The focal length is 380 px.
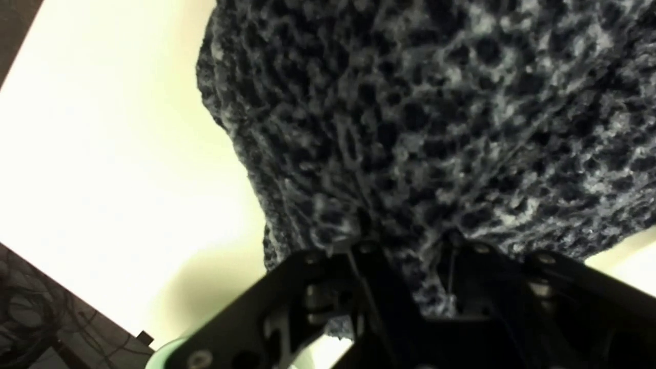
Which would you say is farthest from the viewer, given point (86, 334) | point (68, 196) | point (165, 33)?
point (86, 334)

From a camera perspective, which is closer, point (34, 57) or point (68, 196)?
point (34, 57)

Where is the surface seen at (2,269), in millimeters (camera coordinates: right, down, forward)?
(-1278, 326, 1465)

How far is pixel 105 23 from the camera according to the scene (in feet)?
0.980

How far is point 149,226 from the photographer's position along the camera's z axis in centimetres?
38.3

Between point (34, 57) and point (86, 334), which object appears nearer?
point (34, 57)

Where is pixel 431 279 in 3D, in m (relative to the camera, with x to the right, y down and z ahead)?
(0.038, 0.035, 0.141)

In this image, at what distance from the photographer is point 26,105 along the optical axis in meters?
0.340

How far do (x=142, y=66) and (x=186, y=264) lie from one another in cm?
20.3

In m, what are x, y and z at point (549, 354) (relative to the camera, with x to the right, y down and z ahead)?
(0.042, 0.033, 0.073)

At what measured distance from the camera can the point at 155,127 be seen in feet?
1.095

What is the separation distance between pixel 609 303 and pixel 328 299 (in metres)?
0.077

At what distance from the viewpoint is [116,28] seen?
30.0cm

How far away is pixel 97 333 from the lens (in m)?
1.573

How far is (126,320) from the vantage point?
448 millimetres

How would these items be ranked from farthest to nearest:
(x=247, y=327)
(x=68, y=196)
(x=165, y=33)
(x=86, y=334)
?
(x=86, y=334), (x=68, y=196), (x=165, y=33), (x=247, y=327)

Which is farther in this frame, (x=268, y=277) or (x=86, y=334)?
(x=86, y=334)

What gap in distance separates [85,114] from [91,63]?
0.159 feet

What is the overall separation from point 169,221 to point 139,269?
8.0 cm

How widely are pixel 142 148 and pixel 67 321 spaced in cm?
163.6

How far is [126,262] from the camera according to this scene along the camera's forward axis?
1.340 feet

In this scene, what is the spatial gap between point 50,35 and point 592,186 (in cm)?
38.9

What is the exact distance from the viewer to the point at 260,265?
390mm
